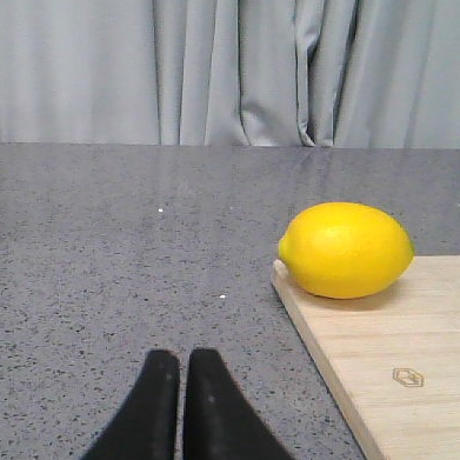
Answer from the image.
The width across the lemon at (x=344, y=250) works out to 3.4 inches.
